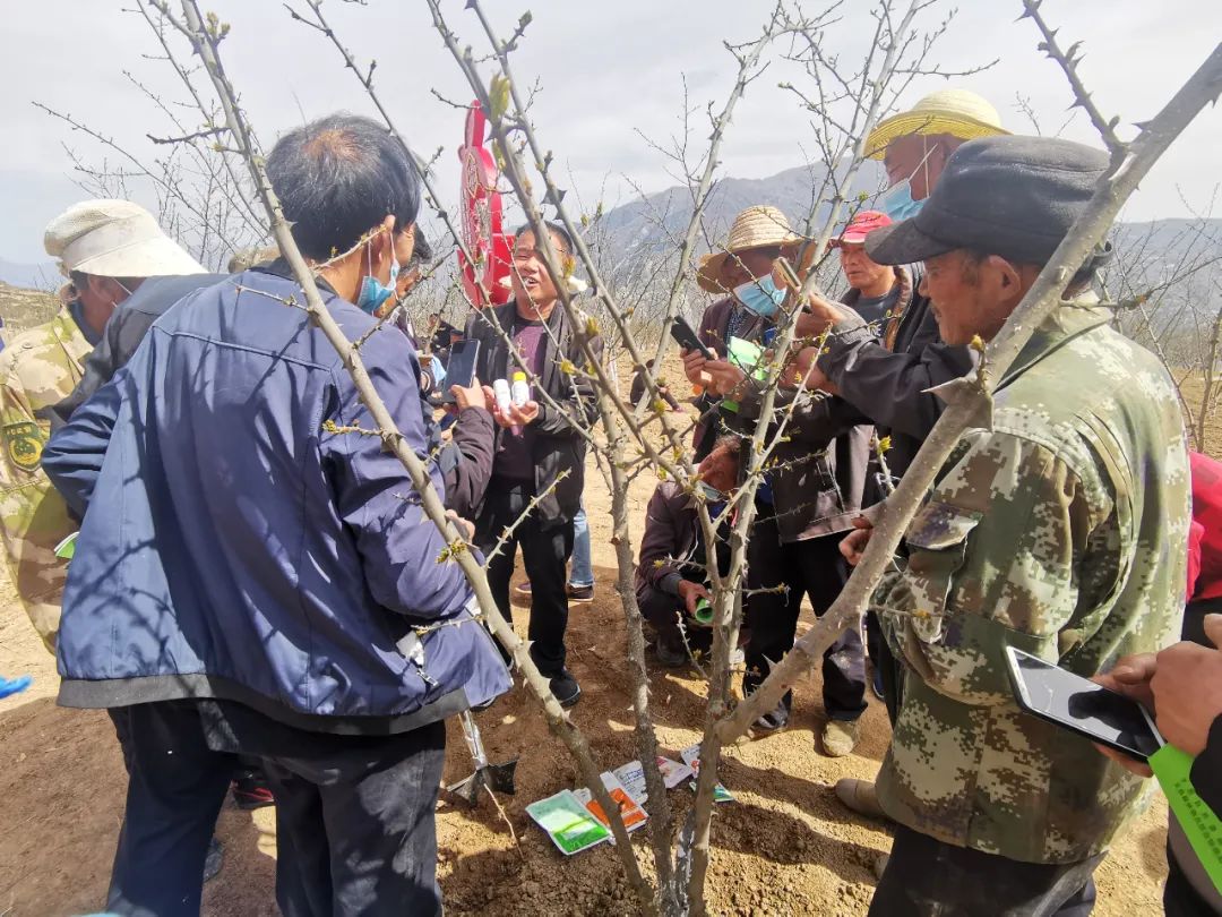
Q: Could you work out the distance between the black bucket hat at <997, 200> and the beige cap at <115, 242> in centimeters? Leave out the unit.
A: 147.7
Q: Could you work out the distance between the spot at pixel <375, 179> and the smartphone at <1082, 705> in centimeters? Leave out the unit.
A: 98.0
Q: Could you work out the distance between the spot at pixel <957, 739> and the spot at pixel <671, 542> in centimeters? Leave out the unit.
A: 125.4
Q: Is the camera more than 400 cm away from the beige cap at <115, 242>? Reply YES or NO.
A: NO
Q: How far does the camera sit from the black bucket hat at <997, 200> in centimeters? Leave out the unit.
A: 90.4
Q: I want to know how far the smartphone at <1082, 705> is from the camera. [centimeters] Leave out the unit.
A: 76.2
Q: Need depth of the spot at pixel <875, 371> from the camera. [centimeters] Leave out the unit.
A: 127.6
